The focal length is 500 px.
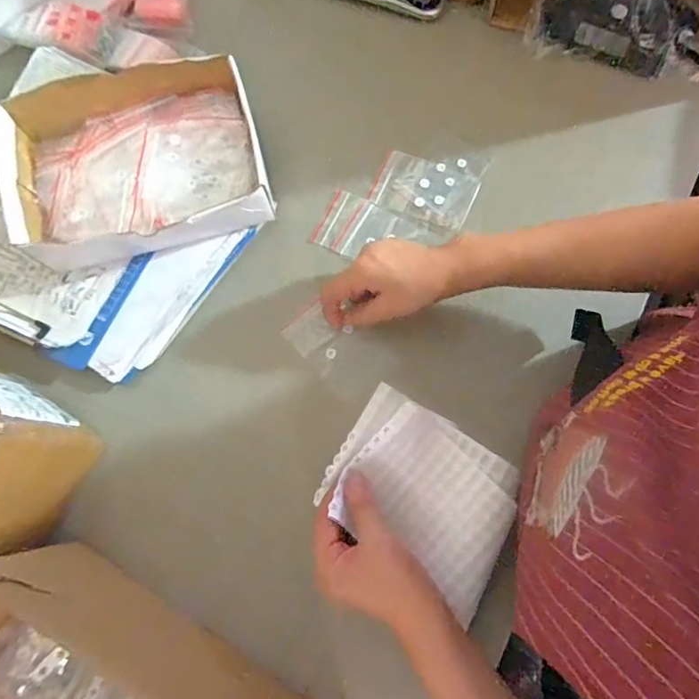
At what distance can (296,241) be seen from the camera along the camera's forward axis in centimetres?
54.7

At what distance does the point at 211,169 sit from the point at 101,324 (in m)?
0.195

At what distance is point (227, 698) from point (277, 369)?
10.88 inches

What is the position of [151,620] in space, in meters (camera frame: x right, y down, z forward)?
(-0.162, 0.224, 0.429)

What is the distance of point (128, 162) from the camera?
1.715 feet

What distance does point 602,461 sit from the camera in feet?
0.919

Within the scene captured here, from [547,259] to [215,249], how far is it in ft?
1.106

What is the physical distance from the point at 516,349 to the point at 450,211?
16.8cm

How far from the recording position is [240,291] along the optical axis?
1.730ft

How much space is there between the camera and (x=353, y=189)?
0.559 metres

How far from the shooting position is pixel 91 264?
1.748 feet

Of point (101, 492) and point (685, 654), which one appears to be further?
point (101, 492)

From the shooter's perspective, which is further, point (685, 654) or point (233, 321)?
point (233, 321)

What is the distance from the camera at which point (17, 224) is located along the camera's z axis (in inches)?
19.14

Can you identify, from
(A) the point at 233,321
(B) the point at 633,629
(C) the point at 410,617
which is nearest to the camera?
(B) the point at 633,629

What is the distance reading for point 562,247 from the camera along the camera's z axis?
0.406 metres

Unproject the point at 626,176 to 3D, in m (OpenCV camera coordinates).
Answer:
(0.303, -0.189, 0.518)

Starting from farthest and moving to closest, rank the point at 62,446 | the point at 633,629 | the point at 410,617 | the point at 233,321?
the point at 233,321
the point at 62,446
the point at 410,617
the point at 633,629

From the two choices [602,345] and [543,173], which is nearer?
[602,345]

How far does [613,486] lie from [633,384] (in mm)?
73

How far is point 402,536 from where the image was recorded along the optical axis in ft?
1.472

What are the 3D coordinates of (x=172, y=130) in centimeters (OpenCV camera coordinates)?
(-18.4, -23.0, 53.3)

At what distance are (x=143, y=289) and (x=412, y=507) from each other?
0.351m
